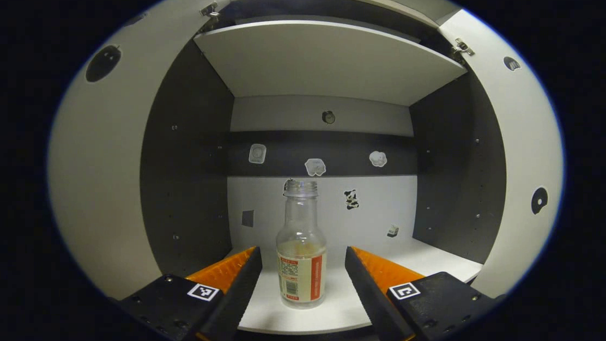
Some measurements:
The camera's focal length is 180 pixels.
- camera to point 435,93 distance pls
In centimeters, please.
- about 29.2 cm
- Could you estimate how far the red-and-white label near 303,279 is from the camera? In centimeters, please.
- about 16.5 cm
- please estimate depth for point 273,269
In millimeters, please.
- about 296 mm
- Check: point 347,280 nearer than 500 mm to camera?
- yes
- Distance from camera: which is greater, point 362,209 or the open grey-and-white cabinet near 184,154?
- point 362,209
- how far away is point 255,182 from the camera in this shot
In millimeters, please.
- about 377 mm
